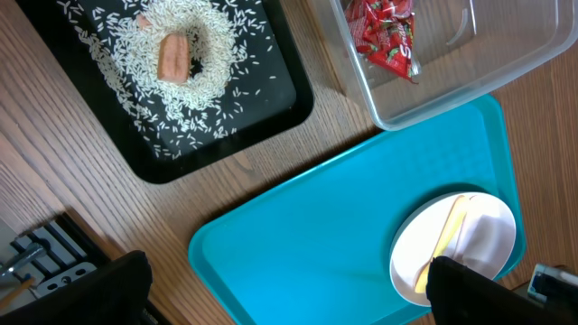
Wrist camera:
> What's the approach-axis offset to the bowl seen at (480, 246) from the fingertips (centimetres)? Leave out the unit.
25.7
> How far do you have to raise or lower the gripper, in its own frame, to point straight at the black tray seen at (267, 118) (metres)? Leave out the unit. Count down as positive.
0.023
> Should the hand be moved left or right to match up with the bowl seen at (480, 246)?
right
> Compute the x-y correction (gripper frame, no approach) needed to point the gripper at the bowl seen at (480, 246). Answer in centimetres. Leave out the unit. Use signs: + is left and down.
-27.8, 22.3
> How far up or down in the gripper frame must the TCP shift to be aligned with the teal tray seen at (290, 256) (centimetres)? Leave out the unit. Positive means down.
20.6
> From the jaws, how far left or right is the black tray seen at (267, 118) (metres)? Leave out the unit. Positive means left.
0.024
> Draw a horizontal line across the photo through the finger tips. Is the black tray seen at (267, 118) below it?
no
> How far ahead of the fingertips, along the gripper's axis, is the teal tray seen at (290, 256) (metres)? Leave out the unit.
0.220
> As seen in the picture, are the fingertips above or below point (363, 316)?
above
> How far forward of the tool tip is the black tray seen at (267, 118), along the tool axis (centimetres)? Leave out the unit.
23.3
